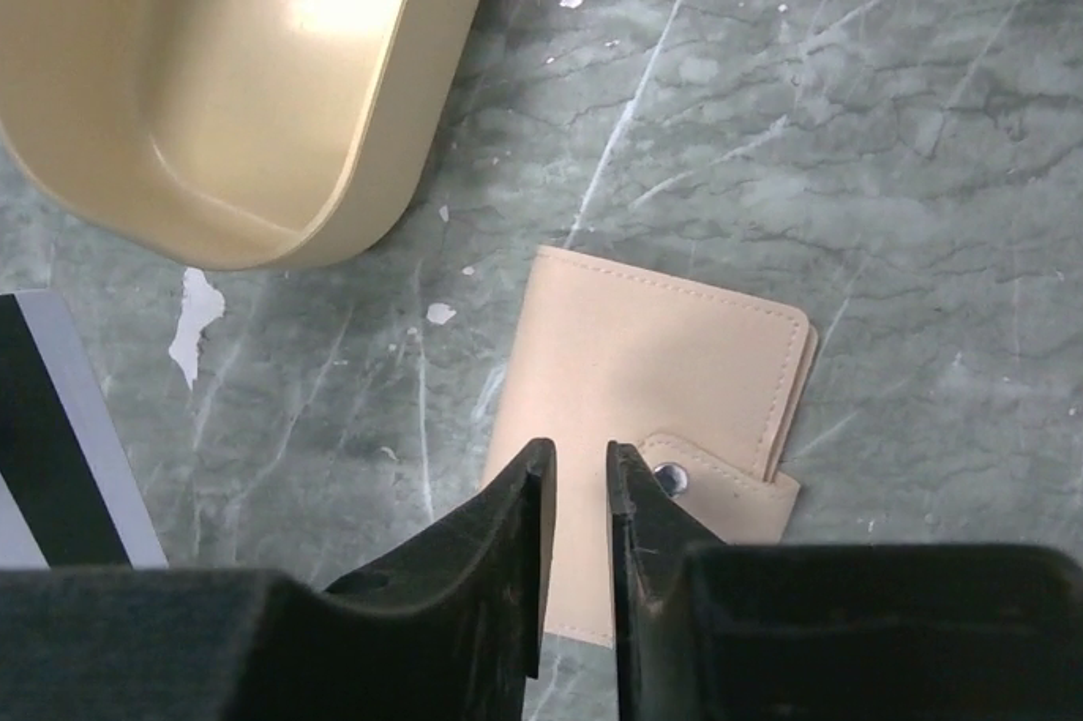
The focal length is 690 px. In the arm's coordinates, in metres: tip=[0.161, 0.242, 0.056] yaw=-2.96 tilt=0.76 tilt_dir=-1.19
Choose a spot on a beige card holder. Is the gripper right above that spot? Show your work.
Beige card holder: pixel (662, 362)
Spot straight below the gripper: (618, 420)
Offset right in the image ≈ 0.011 m
Offset up in the image ≈ 0.017 m
Image right, in the arm's axes = (cos(yaw), sin(yaw)) = (cos(-2.96), sin(-2.96)) = (-0.984, -0.181)
Image up, in the arm's axes = (-sin(yaw), cos(yaw)) = (0.181, -0.984)
Move = offset right × image right + offset up × image up = 0.011 × (-0.984, -0.181) + 0.017 × (0.181, -0.984) = (-0.008, -0.019) m
Goal = tip + move = (0.161, 0.242) + (-0.008, -0.019) = (0.153, 0.223) m
Length of the move = √((-0.008)² + (-0.019)²) = 0.021 m
Lined up (within 0.02 m)? 0.021 ≥ 0.02, so no
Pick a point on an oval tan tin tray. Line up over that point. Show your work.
Oval tan tin tray: pixel (220, 122)
Spot straight below the gripper: (618, 420)
Offset right in the image ≈ -0.119 m
Offset up in the image ≈ 0.087 m
Image right, in the arm's axes = (cos(yaw), sin(yaw)) = (cos(-2.96), sin(-2.96)) = (-0.984, -0.181)
Image up, in the arm's axes = (-sin(yaw), cos(yaw)) = (0.181, -0.984)
Move = offset right × image right + offset up × image up = -0.119 × (-0.984, -0.181) + 0.087 × (0.181, -0.984) = (0.133, -0.064) m
Goal = tip + move = (0.161, 0.242) + (0.133, -0.064) = (0.294, 0.178) m
Length of the move = √(0.133² + (-0.064)²) = 0.148 m
Lined up before the move (within 0.02 m)? 0.148 ≥ 0.02, so no
